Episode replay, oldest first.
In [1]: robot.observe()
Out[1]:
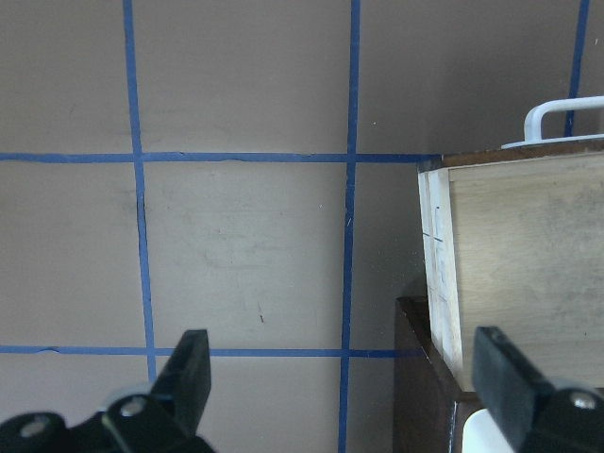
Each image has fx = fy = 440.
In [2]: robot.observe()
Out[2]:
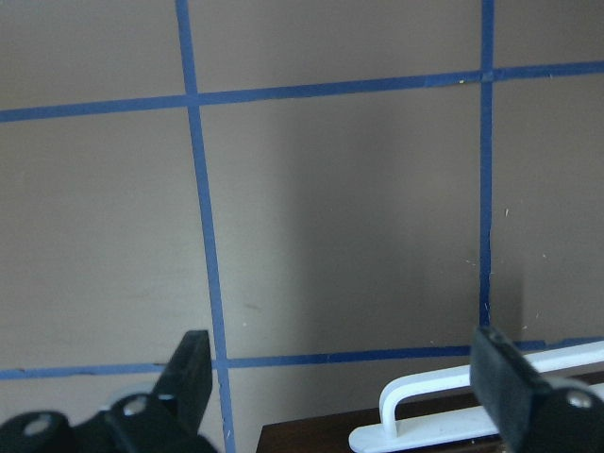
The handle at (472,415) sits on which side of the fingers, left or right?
Right, as far as I can tell.
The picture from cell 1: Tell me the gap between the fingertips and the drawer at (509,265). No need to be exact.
0.29 m away.
